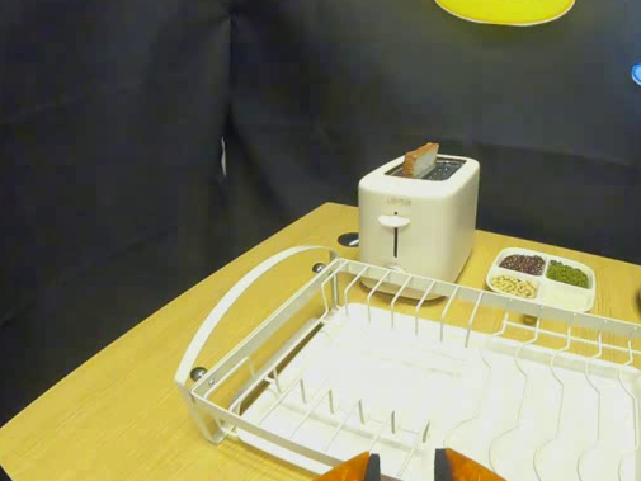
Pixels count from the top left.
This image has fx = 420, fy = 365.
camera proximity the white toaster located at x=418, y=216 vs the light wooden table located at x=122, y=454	light wooden table
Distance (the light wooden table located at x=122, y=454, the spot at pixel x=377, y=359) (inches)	11
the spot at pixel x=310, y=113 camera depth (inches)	35
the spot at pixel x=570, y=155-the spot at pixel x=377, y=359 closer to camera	spot at pixel x=377, y=359
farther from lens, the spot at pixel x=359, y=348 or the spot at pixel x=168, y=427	spot at pixel x=359, y=348
